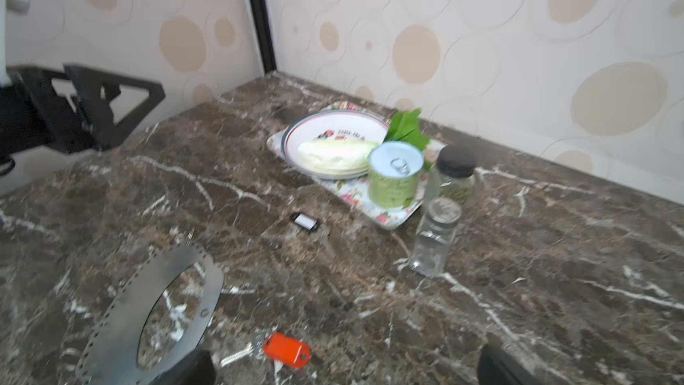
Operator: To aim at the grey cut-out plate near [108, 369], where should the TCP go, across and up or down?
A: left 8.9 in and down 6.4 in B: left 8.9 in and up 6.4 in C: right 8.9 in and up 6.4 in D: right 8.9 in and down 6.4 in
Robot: A
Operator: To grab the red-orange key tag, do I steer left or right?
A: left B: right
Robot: A
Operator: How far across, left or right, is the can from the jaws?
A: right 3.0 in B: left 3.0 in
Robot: A
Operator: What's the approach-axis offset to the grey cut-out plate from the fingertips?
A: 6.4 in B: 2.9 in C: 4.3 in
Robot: C
